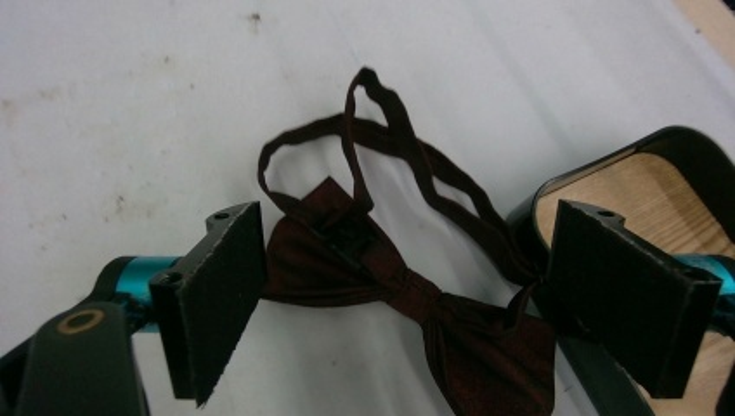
Distance from the dark red cloth at pixel 338,266 to the knot at pixel 416,293?
=> About 3 centimetres.
